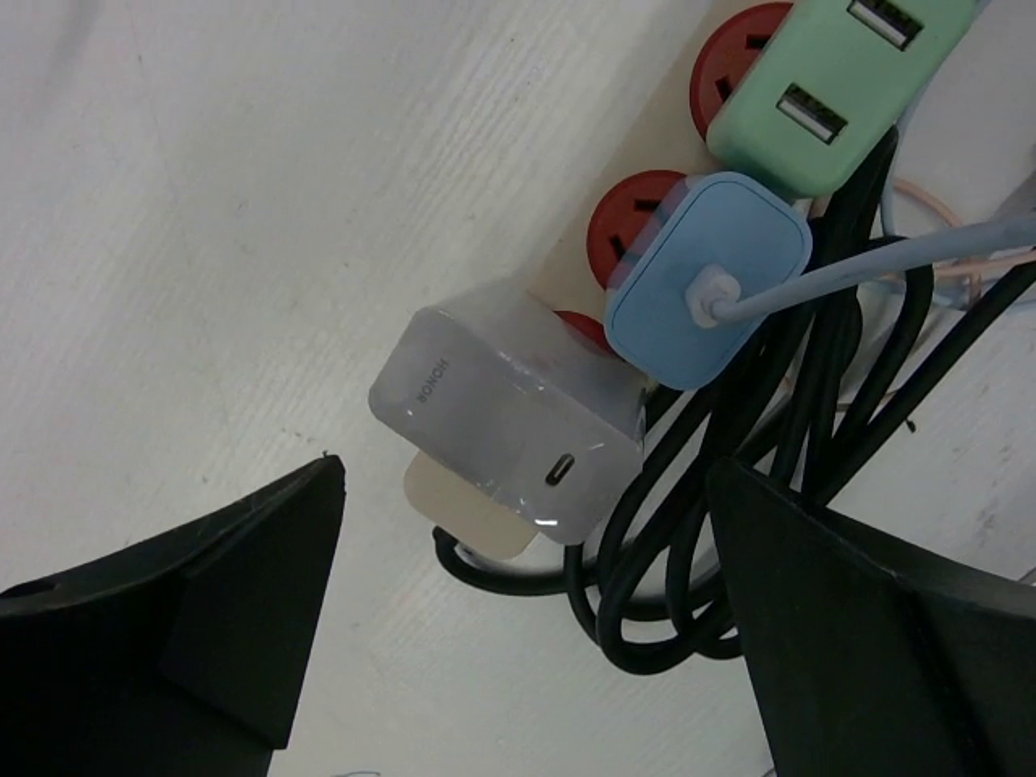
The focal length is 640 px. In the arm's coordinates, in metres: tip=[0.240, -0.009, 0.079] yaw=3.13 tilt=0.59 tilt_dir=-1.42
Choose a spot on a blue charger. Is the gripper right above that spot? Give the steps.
Blue charger: pixel (721, 219)
Where the gripper would land: (525, 475)
Error right in the picture ≈ 0.039 m
Error up in the picture ≈ 0.057 m
Picture right, in the arm's axes = (cos(yaw), sin(yaw)) = (cos(3.13), sin(3.13)) = (-1.000, 0.012)
Picture up, in the arm's axes = (-sin(yaw), cos(yaw)) = (-0.012, -1.000)
Move = error right × picture right + error up × picture up = 0.039 × (-1.000, 0.012) + 0.057 × (-0.012, -1.000) = (-0.040, -0.057) m
Goal = tip + move = (0.240, -0.009) + (-0.040, -0.057) = (0.200, -0.066) m
Length of the move = √((-0.040)² + (-0.057)²) = 0.070 m
Lined up (within 0.02 m)? 0.070 ≥ 0.02, so no
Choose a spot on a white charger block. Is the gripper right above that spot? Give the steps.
White charger block: pixel (497, 389)
Where the gripper would land: (525, 475)
Error right in the picture ≈ -0.003 m
Error up in the picture ≈ 0.025 m
Picture right, in the arm's axes = (cos(yaw), sin(yaw)) = (cos(3.13), sin(3.13)) = (-1.000, 0.012)
Picture up, in the arm's axes = (-sin(yaw), cos(yaw)) = (-0.012, -1.000)
Move = error right × picture right + error up × picture up = -0.003 × (-1.000, 0.012) + 0.025 × (-0.012, -1.000) = (0.003, -0.025) m
Goal = tip + move = (0.240, -0.009) + (0.003, -0.025) = (0.243, -0.034) m
Length of the move = √(0.003² + (-0.025)²) = 0.025 m
Lined up (within 0.02 m)? 0.025 ≥ 0.02, so no
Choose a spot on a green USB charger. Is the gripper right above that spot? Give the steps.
Green USB charger: pixel (847, 63)
Where the gripper would land: (525, 475)
Error right in the picture ≈ 0.058 m
Error up in the picture ≈ 0.084 m
Picture right, in the arm's axes = (cos(yaw), sin(yaw)) = (cos(3.13), sin(3.13)) = (-1.000, 0.012)
Picture up, in the arm's axes = (-sin(yaw), cos(yaw)) = (-0.012, -1.000)
Move = error right × picture right + error up × picture up = 0.058 × (-1.000, 0.012) + 0.084 × (-0.012, -1.000) = (-0.059, -0.083) m
Goal = tip + move = (0.240, -0.009) + (-0.059, -0.083) = (0.181, -0.092) m
Length of the move = √((-0.059)² + (-0.083)²) = 0.102 m
Lined up (within 0.02 m)? 0.102 ≥ 0.02, so no
